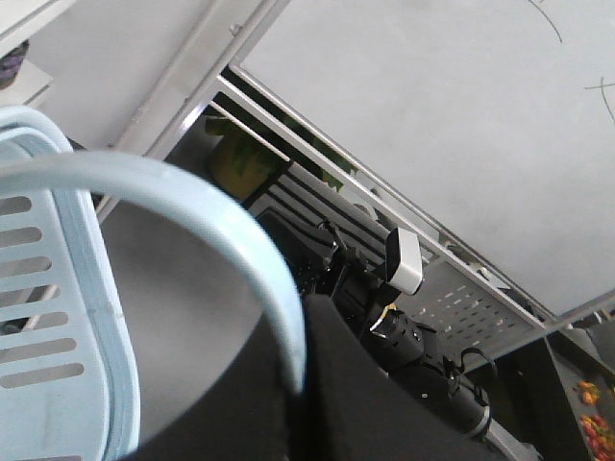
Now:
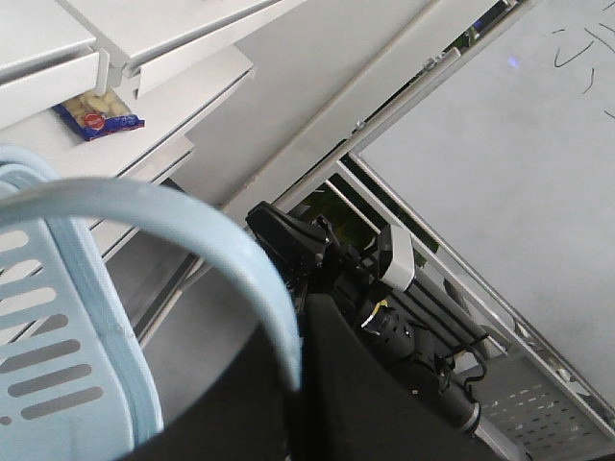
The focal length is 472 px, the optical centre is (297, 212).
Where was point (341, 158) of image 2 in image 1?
[222, 73]
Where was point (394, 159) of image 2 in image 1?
[282, 67]
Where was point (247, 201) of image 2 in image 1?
[139, 137]
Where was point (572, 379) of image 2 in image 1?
[493, 277]
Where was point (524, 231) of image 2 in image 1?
[431, 132]
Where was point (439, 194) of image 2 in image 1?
[338, 102]
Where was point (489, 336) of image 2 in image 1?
hidden
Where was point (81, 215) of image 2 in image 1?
moved
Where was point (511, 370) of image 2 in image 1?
[434, 276]
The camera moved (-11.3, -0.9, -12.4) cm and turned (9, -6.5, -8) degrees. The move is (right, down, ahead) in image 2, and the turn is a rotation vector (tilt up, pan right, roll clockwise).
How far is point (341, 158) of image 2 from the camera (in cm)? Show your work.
Match in image 1: (222, 73)
Lens distortion: small
Corrected for the turn = (222, 73) rotated by (-9, 6.5, 8) degrees = (292, 146)
Shift in x = 292 - 341 = -49 px
Pixels from centre = 292 - 297 = -5 px
Depth = (focal length × move right - pixels from centre × move ahead) / shift = (472 × (-11.3) - (-5) × (-12.4)) / (-49) = (-5333.6 - 62) / (-49) = -5395.6 / (-49) = 110.1 cm
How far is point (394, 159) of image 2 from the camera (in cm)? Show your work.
Match in image 1: (282, 67)
Lens distortion: small
Corrected for the turn = (282, 67) rotated by (-9, 6.5, 8) degrees = (350, 147)
Shift in x = 350 - 394 = -44 px
Pixels from centre = 350 - 297 = 53 px
Depth = (focal length × move right - pixels from centre × move ahead) / shift = (472 × (-11.3) - 53 × (-12.4)) / (-44) = (-5333.6 - (-657.2)) / (-44) = -4676.4 / (-44) = 106.3 cm
